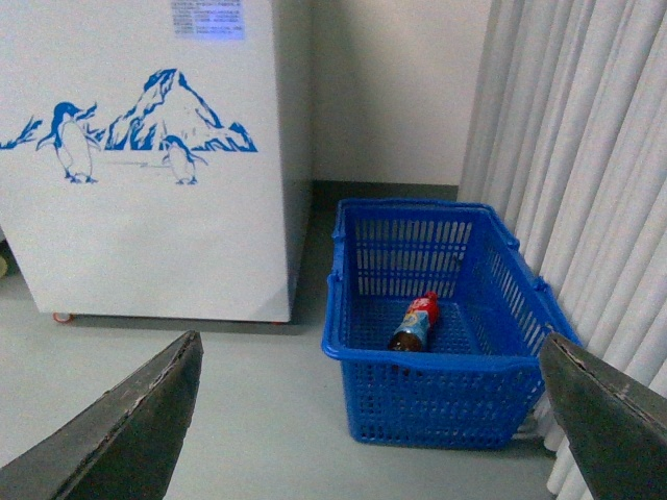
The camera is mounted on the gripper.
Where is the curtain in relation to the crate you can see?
To the right of it
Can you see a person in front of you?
No, there is no person in view.
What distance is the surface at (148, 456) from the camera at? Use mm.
78 millimeters
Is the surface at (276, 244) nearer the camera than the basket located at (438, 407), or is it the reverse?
the basket located at (438, 407)
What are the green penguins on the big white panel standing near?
The penguins are blue and white, near a mountain
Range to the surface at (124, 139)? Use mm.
628 millimeters
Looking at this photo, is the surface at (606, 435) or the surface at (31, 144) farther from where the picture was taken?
the surface at (31, 144)
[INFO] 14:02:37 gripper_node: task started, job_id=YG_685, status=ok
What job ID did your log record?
The job ID in the log is YG_685.
